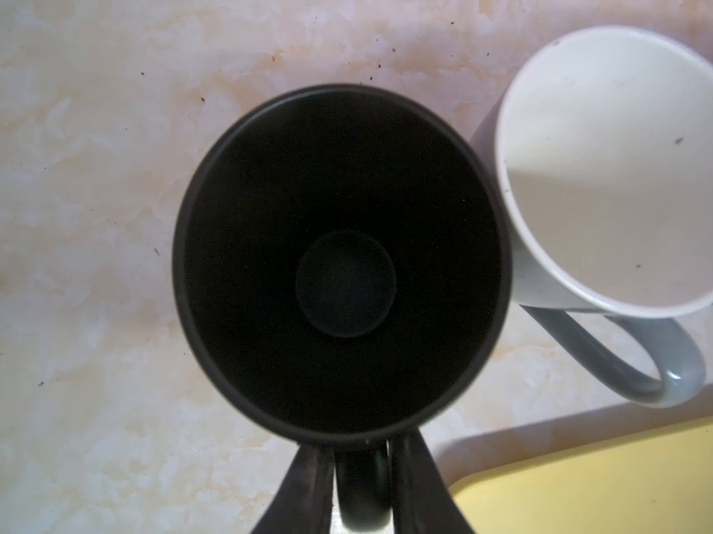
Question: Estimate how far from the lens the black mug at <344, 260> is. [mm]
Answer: 160 mm

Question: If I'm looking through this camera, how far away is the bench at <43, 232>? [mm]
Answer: 170 mm

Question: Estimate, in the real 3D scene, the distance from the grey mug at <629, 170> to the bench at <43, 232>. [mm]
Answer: 289 mm

